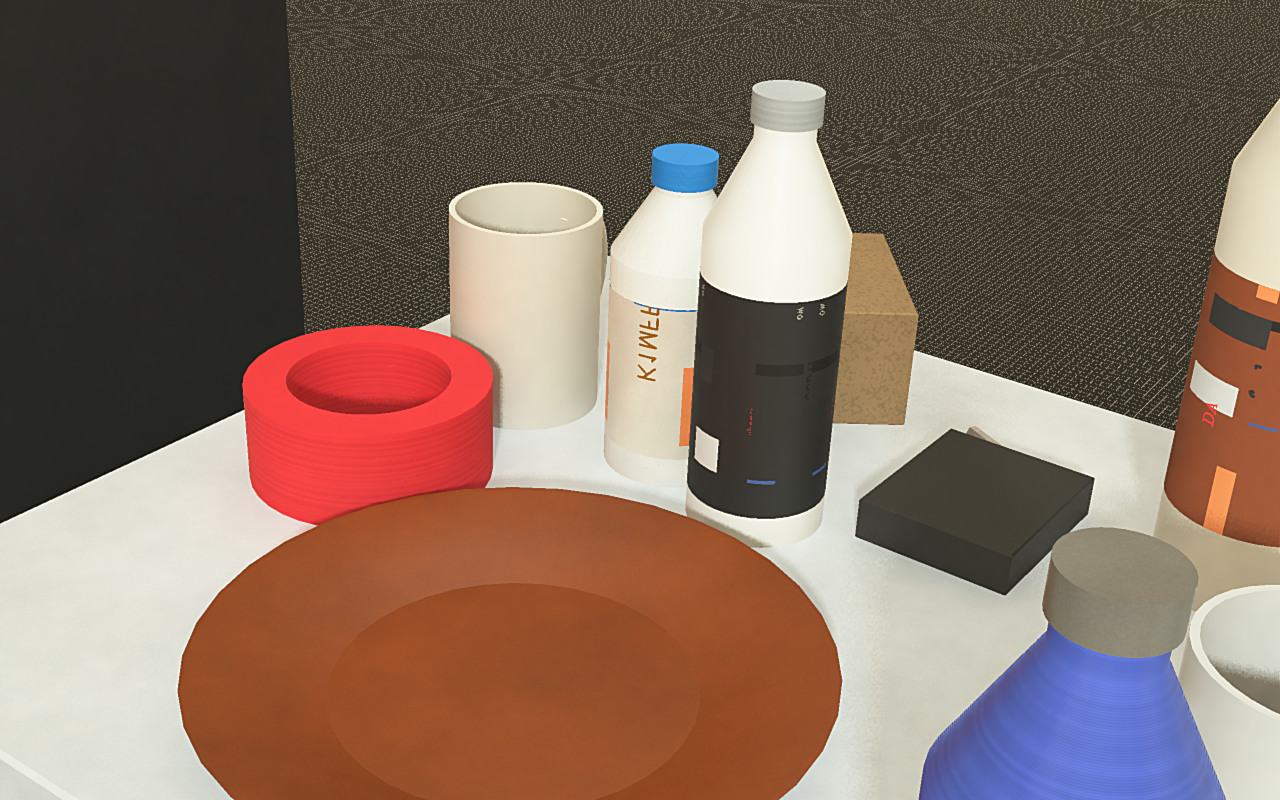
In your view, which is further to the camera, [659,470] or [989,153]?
[989,153]

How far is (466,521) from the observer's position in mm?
711

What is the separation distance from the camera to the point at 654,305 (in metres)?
0.734

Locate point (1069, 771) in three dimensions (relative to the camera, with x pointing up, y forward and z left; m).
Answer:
(-0.078, 0.342, -0.090)

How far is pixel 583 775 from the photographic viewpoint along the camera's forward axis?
1.908 feet

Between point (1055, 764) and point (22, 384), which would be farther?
point (22, 384)

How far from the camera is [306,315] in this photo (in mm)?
2488

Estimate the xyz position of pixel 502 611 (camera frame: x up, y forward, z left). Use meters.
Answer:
(-0.087, 0.670, 0.056)

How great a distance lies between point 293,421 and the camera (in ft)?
2.350

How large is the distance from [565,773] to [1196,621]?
22.4 centimetres

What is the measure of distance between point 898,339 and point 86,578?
399 millimetres

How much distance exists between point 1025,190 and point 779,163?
2581 millimetres

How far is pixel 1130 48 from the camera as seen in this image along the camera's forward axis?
4.137 m

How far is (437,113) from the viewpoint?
134.57 inches

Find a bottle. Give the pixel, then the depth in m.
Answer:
(657, 319), 0.736 m

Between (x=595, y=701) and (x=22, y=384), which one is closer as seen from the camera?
(x=595, y=701)

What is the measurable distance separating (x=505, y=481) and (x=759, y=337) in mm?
158

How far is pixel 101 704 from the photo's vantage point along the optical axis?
0.612 meters
